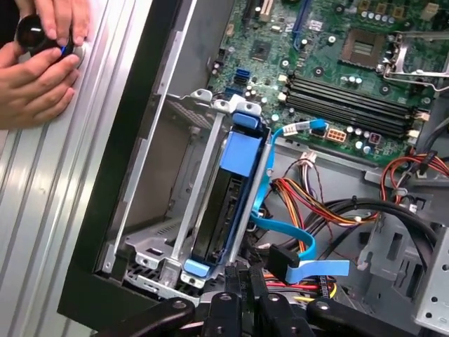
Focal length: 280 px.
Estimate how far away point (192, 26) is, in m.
0.257
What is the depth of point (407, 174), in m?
0.288
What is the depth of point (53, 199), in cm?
38.6
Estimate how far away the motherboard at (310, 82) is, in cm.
30.5
